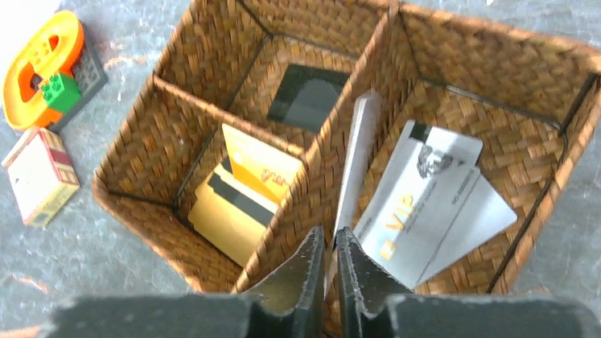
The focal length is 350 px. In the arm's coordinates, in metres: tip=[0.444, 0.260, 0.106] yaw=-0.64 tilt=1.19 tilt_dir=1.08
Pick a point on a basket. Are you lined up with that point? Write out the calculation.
Basket: pixel (510, 80)
Spot straight below the gripper: (381, 254)
Error right in the image: about 0.087 m
Error up in the image: about 0.091 m
Image right, in the arm's axes = (cos(yaw), sin(yaw)) = (cos(-0.64), sin(-0.64)) = (0.802, -0.597)
Image up, in the arm's axes = (-sin(yaw), cos(yaw)) = (0.597, 0.802)
Move = error right * image right + error up * image up = 0.087 * (0.802, -0.597) + 0.091 * (0.597, 0.802) = (0.124, 0.021) m
New position = tip + move = (0.444, 0.260) + (0.124, 0.021) = (0.568, 0.281) m
Distance to move = sqrt(0.124^2 + 0.021^2) = 0.126 m
Lined up (within 0.02 m)? 0.126 >= 0.02, so no
